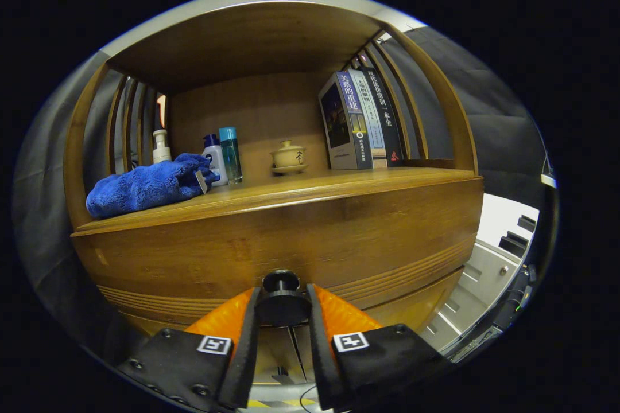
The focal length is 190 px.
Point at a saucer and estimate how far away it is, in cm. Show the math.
Position in the image: (290, 170)
Opposite edges: (274, 171), (306, 167)
Apparent size = √((306 - 274)² + (171 - 167)²) = 32 px
Physical size ≈ 7.7 cm
Distance = focal length × physical size / apparent size = 190 × 7.7 / 32 = 45.7 cm
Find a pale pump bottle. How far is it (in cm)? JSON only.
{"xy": [213, 149], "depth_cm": 40.4}
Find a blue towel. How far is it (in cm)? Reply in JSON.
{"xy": [162, 184], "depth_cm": 17.7}
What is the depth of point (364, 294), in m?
0.162
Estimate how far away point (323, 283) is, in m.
0.156
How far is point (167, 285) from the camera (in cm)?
14.7
